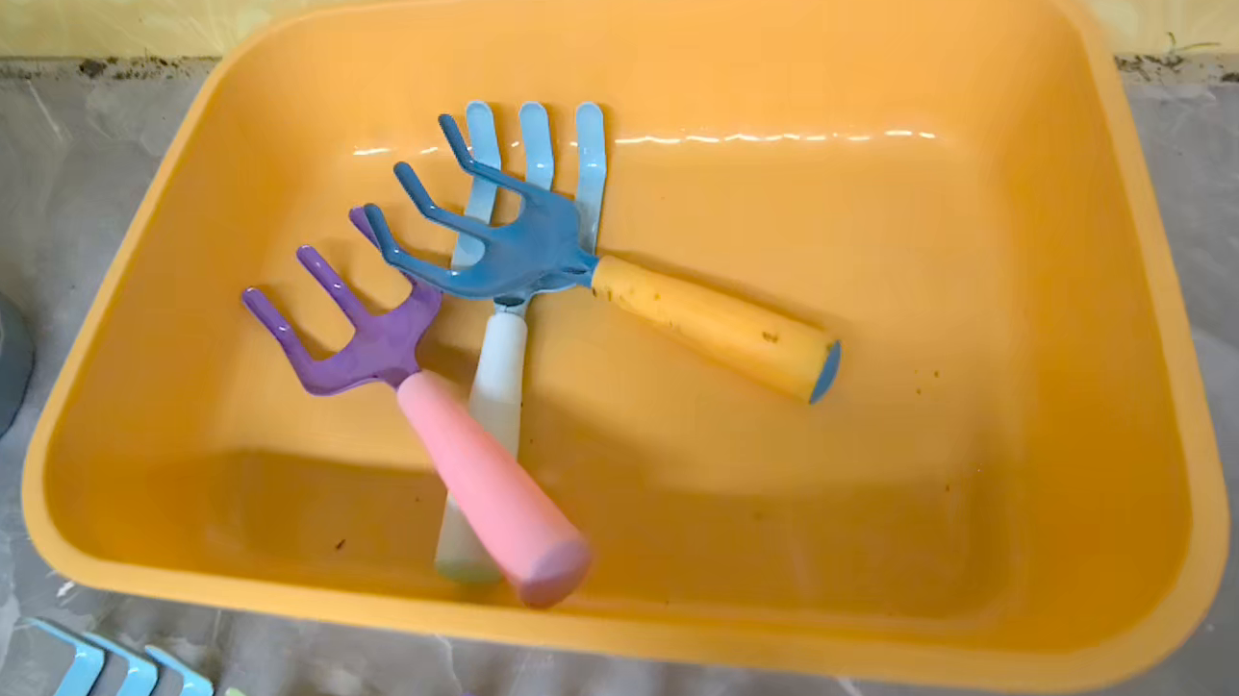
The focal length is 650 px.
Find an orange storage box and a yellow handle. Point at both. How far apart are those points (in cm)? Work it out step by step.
Orange storage box: pixel (952, 348), depth ≈ 25.7 cm
Yellow handle: pixel (716, 327), depth ≈ 25.6 cm
Offset in the image plane ≈ 9.4 cm
Depth offset = 25.7 − 25.6 = 0.1 cm
Straight-line distance = √(offset in the image plane² + depth offset²) = √(9.4² + 0.1²) = 9.4 cm
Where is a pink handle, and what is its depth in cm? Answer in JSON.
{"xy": [493, 486], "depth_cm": 20.2}
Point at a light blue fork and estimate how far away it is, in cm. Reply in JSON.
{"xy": [531, 146], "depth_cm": 31.0}
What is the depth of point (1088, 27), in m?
0.221
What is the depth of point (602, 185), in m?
0.307
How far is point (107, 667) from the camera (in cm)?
26.1
